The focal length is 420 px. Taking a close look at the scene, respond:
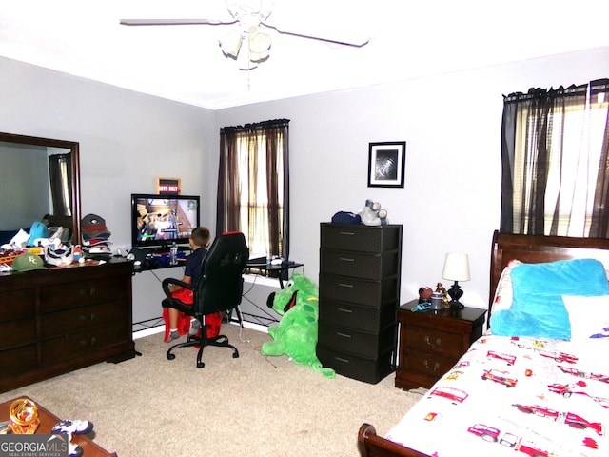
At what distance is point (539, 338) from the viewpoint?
7.80 feet

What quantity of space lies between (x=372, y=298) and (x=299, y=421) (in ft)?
3.51

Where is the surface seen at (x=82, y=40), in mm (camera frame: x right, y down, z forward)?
(-1607, -1359, 3059)

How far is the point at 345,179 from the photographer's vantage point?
3.96 meters

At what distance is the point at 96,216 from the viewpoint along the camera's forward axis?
153 inches

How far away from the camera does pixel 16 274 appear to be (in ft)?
9.61

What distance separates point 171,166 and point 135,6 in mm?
2232

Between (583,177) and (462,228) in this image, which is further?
(462,228)

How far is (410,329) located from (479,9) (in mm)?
2152

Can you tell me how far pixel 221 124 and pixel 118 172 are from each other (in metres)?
1.35

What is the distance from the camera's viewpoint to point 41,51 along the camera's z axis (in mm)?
3309

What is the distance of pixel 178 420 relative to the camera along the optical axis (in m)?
2.69

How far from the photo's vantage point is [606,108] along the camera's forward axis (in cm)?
276

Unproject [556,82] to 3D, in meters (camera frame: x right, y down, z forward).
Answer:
(1.75, -1.02, 2.95)

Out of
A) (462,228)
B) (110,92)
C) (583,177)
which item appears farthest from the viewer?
(110,92)

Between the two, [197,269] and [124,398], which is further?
[197,269]

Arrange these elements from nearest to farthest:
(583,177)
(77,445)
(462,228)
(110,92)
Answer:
1. (77,445)
2. (583,177)
3. (462,228)
4. (110,92)

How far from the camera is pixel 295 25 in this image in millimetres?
2035

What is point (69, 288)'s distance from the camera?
324cm

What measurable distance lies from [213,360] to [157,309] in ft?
3.84

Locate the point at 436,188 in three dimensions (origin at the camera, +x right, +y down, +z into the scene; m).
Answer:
(1.08, -0.33, 3.47)

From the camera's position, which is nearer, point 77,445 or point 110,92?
point 77,445

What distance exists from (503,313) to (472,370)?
73cm
